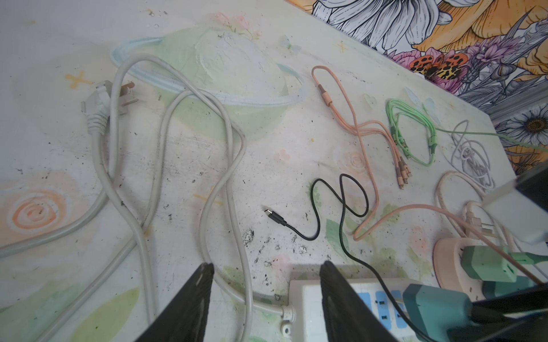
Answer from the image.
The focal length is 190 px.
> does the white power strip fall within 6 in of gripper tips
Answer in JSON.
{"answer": true}
